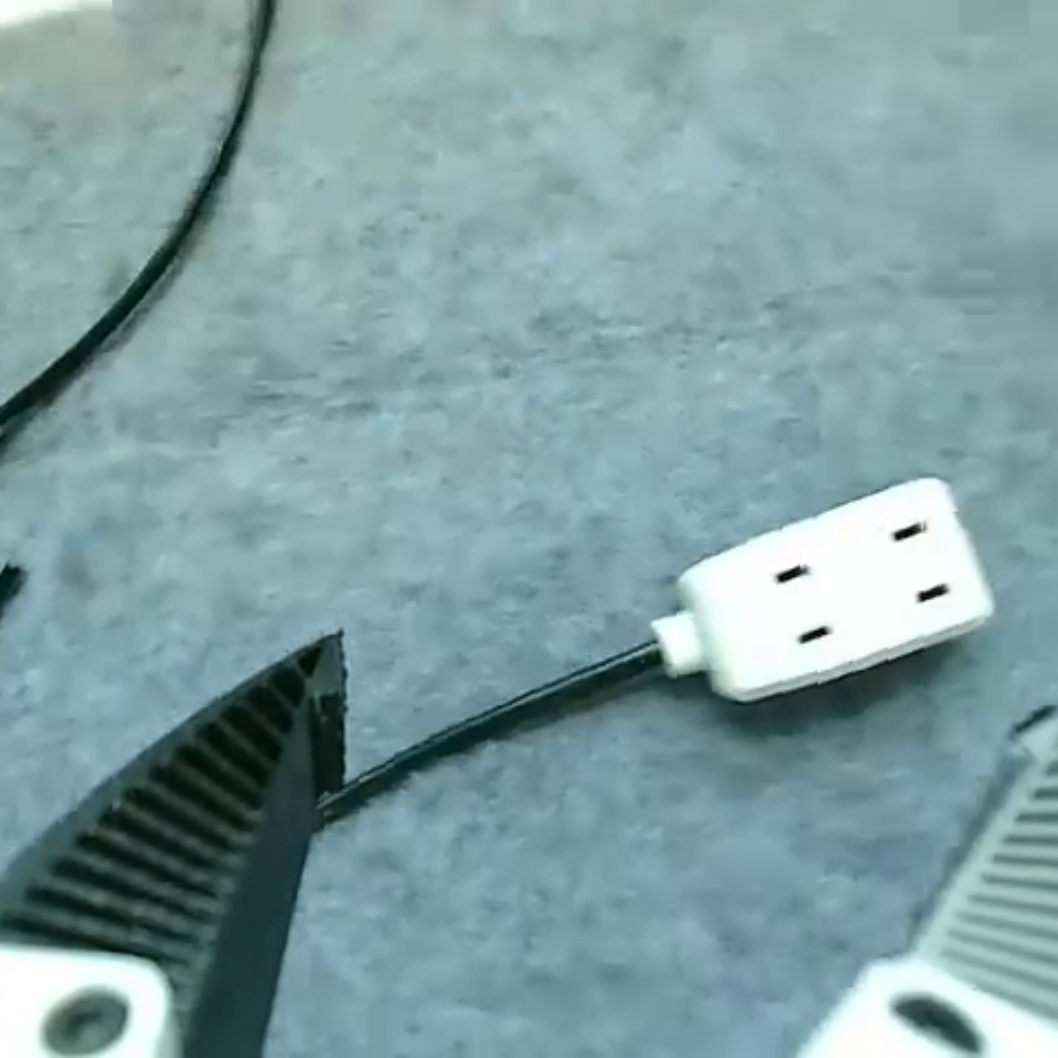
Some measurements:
the socket width (real): 2.8 cm
